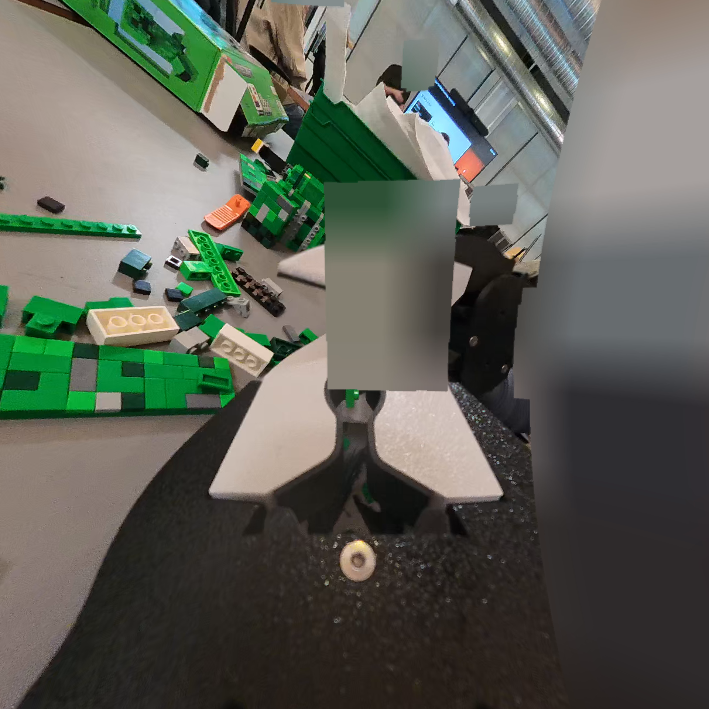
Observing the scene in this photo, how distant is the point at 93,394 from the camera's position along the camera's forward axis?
11.7 cm

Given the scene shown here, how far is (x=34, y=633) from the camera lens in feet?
0.261

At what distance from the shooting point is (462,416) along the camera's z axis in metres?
0.083

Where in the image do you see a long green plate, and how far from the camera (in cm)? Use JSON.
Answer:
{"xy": [69, 226], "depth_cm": 15.8}

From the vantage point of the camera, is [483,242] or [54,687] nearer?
[54,687]

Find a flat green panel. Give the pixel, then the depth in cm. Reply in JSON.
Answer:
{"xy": [107, 380], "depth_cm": 12.3}

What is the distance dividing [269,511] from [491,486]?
0.048m

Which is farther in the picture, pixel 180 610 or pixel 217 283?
pixel 217 283

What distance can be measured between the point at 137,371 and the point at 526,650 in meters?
0.155

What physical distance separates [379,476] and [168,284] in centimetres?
18.0

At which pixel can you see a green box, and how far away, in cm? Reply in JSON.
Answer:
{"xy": [165, 57], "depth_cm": 35.1}

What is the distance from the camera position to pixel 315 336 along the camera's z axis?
23.5 cm

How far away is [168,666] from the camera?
0.039 m

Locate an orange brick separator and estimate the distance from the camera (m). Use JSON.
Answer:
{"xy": [226, 213], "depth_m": 0.270}

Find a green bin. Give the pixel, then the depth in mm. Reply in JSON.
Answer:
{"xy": [345, 146], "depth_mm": 423}

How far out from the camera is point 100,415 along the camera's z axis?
0.118 m

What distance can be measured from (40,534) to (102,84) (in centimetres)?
38.8

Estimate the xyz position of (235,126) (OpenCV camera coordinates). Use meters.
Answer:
(-0.160, -0.308, 0.401)

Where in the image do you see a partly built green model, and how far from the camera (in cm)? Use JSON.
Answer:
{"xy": [284, 215], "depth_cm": 27.1}

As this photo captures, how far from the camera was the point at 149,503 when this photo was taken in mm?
62

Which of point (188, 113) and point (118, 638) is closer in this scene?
point (118, 638)

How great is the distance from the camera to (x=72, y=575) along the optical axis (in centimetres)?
9.0

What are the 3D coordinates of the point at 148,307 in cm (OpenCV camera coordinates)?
(-10.5, -2.4, 15.1)
